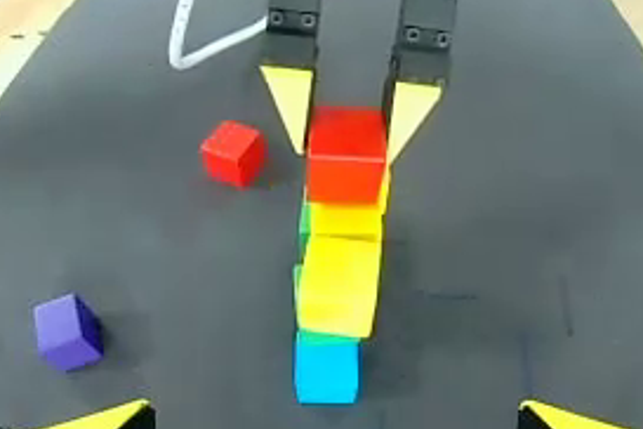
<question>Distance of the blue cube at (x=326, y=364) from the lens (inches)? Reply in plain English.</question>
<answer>The blue cube at (x=326, y=364) lies at roughly 9.2 in from the camera.</answer>
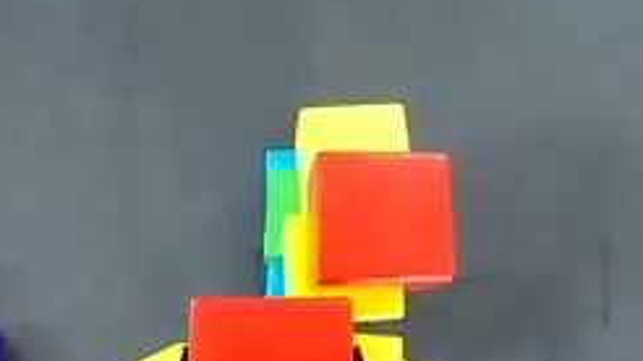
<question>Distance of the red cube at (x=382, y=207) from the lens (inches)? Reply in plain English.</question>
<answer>The red cube at (x=382, y=207) lies at roughly 4.7 in from the camera.</answer>
